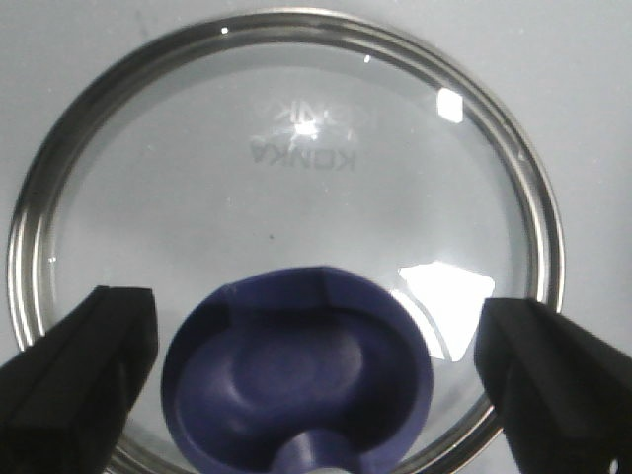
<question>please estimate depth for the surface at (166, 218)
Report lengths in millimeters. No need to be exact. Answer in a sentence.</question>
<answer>The surface at (166, 218) lies at roughly 158 mm from the camera.</answer>
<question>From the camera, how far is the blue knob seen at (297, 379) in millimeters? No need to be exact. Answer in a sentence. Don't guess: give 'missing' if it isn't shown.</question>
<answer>The range from the camera to the blue knob seen at (297, 379) is 117 mm.</answer>
